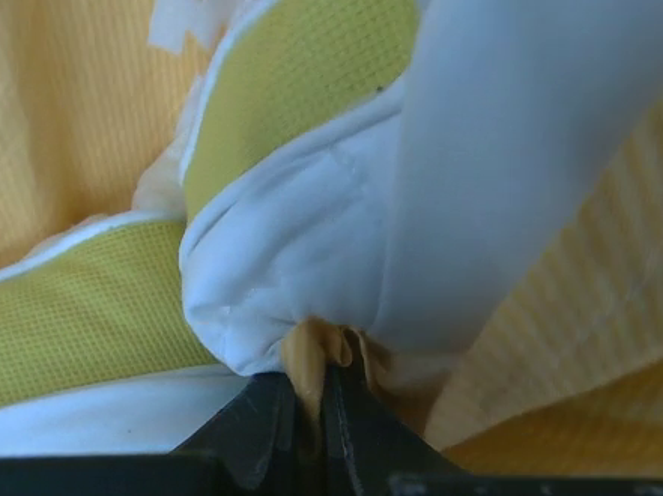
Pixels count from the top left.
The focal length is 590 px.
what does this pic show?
A close-up of dark gripper fingers pinching a bit of orange-tan cloth among bunched white, yellow-green and orange fabric.
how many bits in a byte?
8 bits
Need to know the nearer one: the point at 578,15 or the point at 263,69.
point at 578,15
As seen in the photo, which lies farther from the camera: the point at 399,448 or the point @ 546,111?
point @ 546,111
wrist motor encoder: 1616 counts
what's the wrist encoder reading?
The wrist motor encoder reads 1616 counts.
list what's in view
Orange striped fabric, white fabric, yellow-green textured fabric with white edging, and dark gripper fingers.
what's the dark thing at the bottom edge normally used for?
gripping and holding objects
